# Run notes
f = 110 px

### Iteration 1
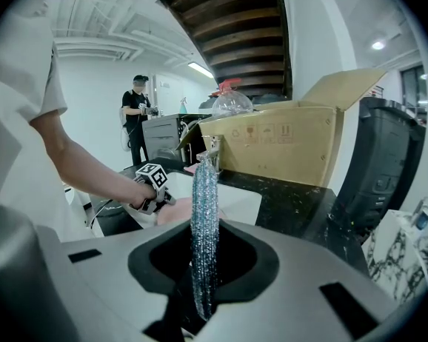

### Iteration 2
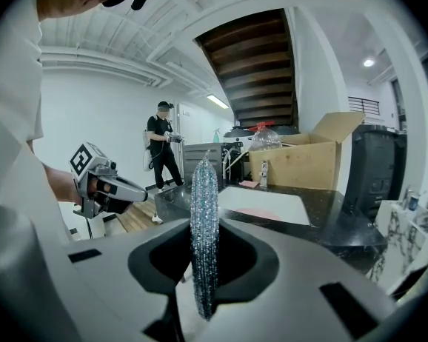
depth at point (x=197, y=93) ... 263.9cm
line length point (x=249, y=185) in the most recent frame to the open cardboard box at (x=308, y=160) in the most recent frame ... 39.2cm
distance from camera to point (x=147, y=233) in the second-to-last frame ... 6.9cm
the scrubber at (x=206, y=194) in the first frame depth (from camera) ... 9.6cm
